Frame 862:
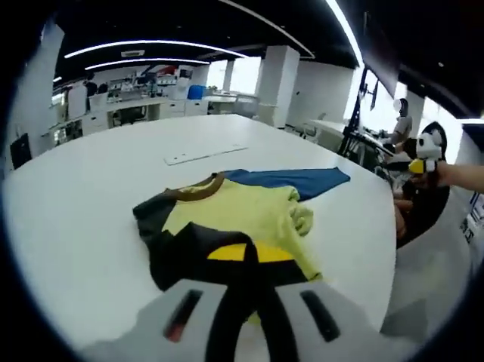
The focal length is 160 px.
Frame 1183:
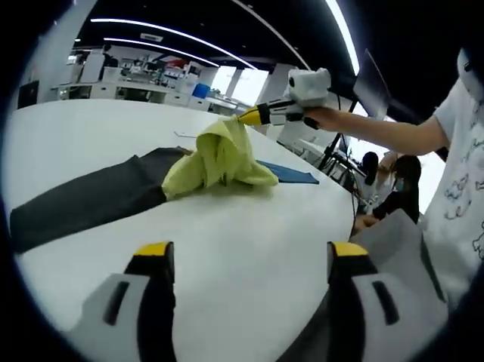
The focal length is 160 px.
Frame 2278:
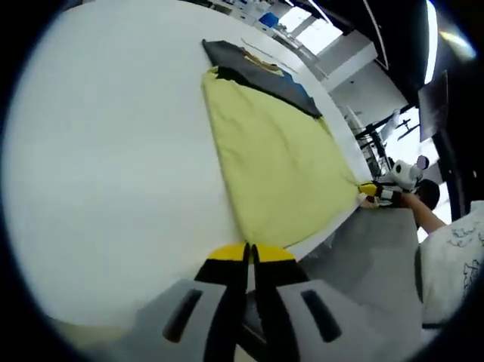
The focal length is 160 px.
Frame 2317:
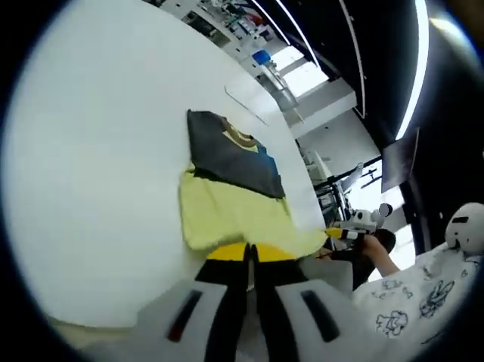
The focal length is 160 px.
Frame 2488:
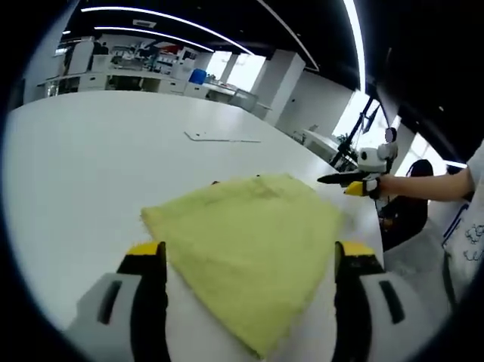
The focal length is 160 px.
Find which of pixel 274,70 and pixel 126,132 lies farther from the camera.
Looking at pixel 274,70 and pixel 126,132, the one further back is pixel 274,70.
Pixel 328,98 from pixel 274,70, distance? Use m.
As the crow flies, pixel 328,98 to pixel 274,70 is 1.85 m.
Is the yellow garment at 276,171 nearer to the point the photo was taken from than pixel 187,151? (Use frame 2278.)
no
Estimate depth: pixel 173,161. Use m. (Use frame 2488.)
The distance from the camera to pixel 173,161 is 0.27 m.
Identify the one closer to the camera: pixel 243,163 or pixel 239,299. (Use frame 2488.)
The nearer to the camera, of pixel 243,163 and pixel 239,299, is pixel 239,299.
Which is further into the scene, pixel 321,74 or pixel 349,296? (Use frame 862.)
Between pixel 349,296 and pixel 321,74, the one that lies farther from the camera is pixel 321,74.
